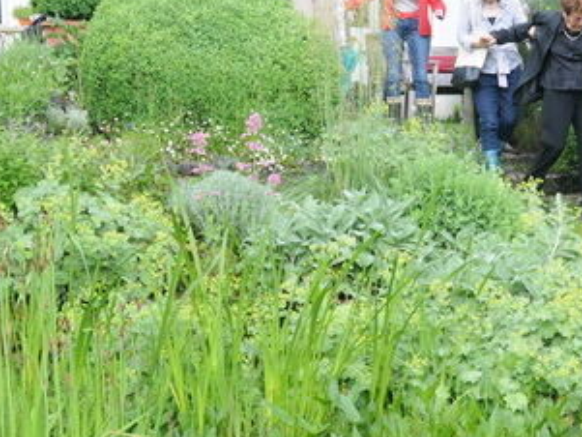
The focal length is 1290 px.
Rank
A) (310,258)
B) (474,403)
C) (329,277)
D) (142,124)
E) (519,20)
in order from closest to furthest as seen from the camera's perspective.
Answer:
(474,403), (329,277), (310,258), (142,124), (519,20)

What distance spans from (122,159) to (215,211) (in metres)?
1.47

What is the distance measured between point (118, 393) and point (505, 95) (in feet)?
24.3

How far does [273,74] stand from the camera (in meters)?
8.62

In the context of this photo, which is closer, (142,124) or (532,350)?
(532,350)

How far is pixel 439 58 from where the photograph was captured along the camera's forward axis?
45.4 feet

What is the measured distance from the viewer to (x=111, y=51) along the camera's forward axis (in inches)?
358

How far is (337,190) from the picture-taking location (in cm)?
717

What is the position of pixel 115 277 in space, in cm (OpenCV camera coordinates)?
(-73, 25, 558)

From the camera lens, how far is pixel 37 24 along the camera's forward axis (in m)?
13.5

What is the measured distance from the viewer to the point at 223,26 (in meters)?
8.79

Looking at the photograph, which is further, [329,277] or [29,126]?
[29,126]

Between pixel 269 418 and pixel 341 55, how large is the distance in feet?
19.5

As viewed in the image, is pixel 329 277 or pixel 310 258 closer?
pixel 329 277

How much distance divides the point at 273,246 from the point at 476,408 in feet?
7.80

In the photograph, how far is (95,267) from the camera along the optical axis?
17.6 ft

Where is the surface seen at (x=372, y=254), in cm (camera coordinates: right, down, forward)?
(36, 16, 576)

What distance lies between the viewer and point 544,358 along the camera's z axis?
3889 mm

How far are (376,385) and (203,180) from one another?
3.29 meters

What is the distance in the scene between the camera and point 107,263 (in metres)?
5.74

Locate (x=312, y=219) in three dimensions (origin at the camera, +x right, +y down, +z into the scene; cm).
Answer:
(10, 1, 616)

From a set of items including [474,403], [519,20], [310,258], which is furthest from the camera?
[519,20]

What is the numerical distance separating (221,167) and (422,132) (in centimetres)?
155
